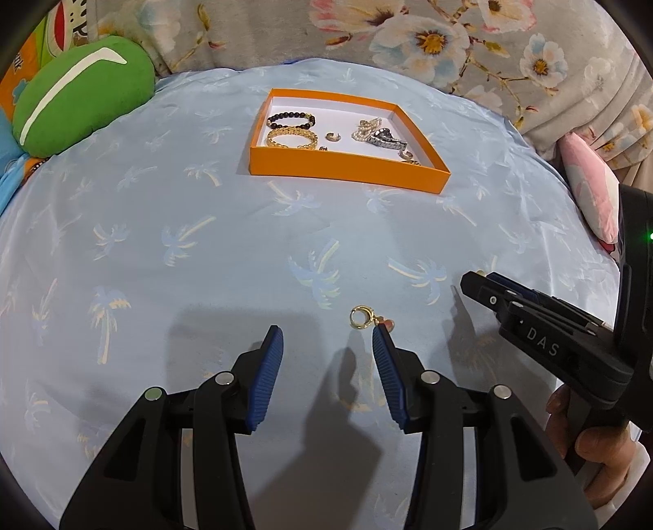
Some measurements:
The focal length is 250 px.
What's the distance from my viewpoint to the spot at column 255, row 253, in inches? 6.8in
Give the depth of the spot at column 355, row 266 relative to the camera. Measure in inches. 7.1in
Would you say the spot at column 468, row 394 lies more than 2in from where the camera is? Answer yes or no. yes
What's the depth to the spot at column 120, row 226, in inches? 6.5in
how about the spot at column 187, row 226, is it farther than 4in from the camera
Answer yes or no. yes
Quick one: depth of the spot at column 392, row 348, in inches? 3.8in
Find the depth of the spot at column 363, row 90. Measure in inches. 15.2in
